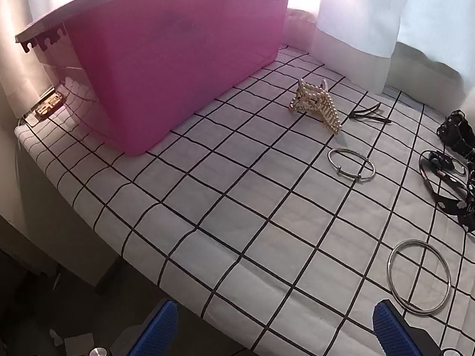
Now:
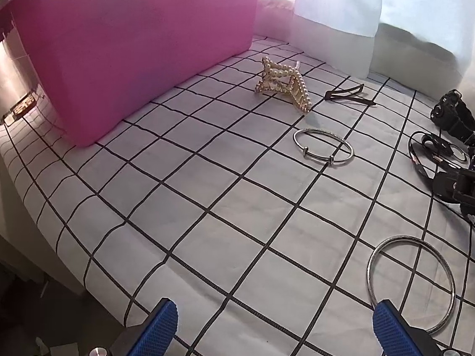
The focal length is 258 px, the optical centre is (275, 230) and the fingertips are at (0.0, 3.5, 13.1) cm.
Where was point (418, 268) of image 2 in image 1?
[423, 264]
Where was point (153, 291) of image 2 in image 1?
[231, 285]
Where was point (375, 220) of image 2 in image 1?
[392, 227]
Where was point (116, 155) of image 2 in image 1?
[172, 166]
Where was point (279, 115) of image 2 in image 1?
[313, 133]
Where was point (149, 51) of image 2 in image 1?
[197, 69]
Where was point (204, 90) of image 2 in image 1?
[243, 104]
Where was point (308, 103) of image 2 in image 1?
[338, 124]
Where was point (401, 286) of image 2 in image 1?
[411, 277]
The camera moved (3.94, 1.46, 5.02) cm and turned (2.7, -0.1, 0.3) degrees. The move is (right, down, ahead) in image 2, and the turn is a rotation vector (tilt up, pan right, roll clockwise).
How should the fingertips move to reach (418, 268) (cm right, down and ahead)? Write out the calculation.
Same point in image 1: (423, 264)
Lens distortion: too large to triangulate
Estimated depth ≈ 15.8 cm
Right of the camera ≈ 9.9 cm
Down from the camera ≈ 2.6 cm
From the fingertips = (right, down, depth) - fingertips = (9.9, 2.6, 15.8) - (0.0, 3.5, 13.1) = (9.9, -0.9, 2.7) cm
If I closed now, would that point be between the fingertips? no
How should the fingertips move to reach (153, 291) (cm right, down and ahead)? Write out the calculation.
Same point in image 1: (231, 285)
Lens distortion: too large to triangulate
Estimated depth ≈ 13.6 cm
Right of the camera ≈ -7.2 cm
Down from the camera ≈ 3.6 cm
From the fingertips = (right, down, depth) - fingertips = (-7.2, 3.6, 13.6) - (0.0, 3.5, 13.1) = (-7.2, 0.1, 0.5) cm
If I closed now, would that point be between the fingertips? no
